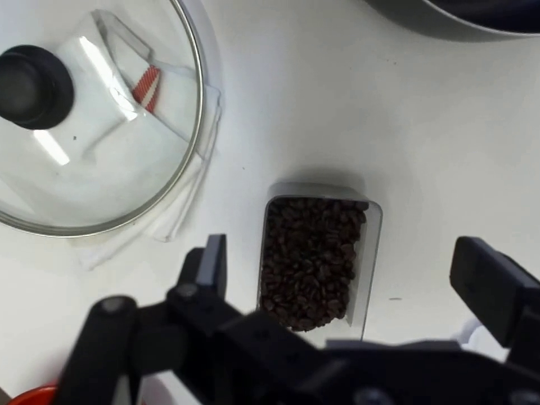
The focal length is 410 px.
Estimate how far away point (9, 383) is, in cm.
43.1
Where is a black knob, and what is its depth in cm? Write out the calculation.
Location: (28, 90)
Edge pixels: (12, 121), (47, 50)
Span in the image = sqrt((47 - 12)^2 + (121 - 50)^2) = 79 px
Actual span ≈ 5.6 cm
Depth = focal length * actual span / span in the image = 410 * 5.6 / 79 = 29.1 cm
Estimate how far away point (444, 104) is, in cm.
35.0
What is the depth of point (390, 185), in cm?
37.3
